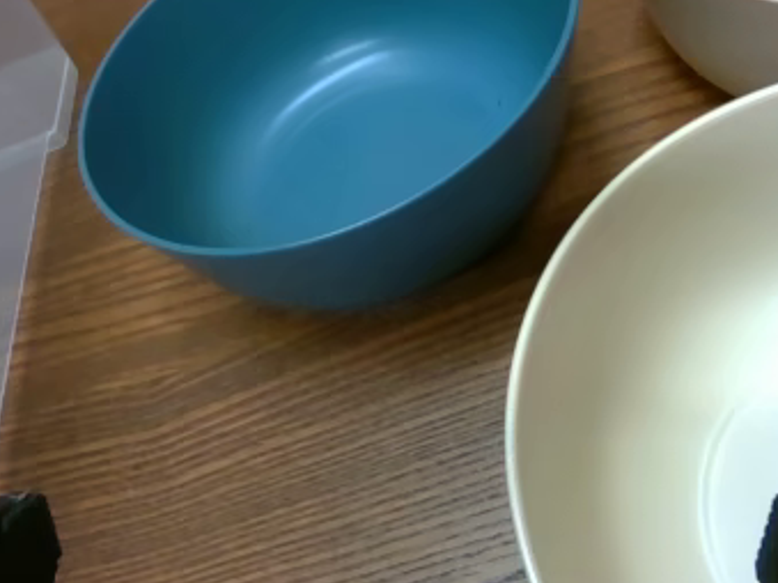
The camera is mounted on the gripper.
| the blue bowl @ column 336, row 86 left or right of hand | Left |
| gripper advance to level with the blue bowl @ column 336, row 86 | 237 mm |
